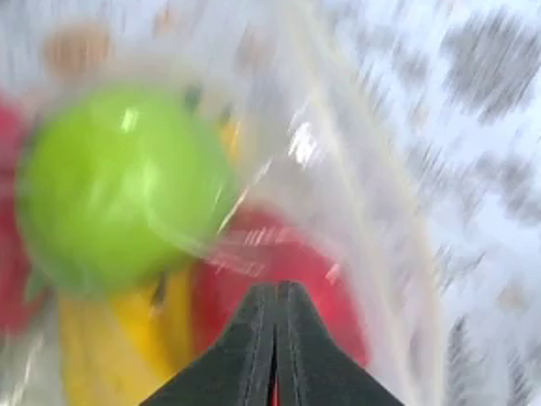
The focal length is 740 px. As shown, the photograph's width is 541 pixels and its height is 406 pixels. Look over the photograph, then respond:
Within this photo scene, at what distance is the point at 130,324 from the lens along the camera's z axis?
0.970ft

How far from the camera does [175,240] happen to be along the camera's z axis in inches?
10.27

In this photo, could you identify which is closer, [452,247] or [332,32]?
[452,247]

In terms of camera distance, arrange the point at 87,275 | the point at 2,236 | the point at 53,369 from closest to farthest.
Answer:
the point at 87,275
the point at 2,236
the point at 53,369

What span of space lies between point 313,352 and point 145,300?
197mm

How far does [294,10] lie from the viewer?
0.413 m

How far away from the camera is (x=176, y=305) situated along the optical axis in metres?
0.289

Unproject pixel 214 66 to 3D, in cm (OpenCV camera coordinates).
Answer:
(-3.1, -7.5, 40.5)

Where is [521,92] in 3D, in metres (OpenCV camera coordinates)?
(0.138, -0.060, 0.400)

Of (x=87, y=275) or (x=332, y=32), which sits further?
(x=332, y=32)

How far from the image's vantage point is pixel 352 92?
0.401 m

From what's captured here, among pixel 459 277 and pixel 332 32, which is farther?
pixel 332 32

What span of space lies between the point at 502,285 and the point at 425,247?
0.142 feet

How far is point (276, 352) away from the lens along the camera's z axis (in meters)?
0.105

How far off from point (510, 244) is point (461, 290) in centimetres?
3.6

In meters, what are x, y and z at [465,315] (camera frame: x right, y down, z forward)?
(0.099, 0.057, 0.371)

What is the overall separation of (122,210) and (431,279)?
18.9cm

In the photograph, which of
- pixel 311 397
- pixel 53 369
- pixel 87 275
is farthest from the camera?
pixel 53 369

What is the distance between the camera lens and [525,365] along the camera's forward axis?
36.4 centimetres

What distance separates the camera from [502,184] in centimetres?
38.7

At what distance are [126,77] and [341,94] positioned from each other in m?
0.118

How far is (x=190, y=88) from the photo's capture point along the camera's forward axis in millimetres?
402

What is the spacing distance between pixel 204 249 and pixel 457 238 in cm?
16.3
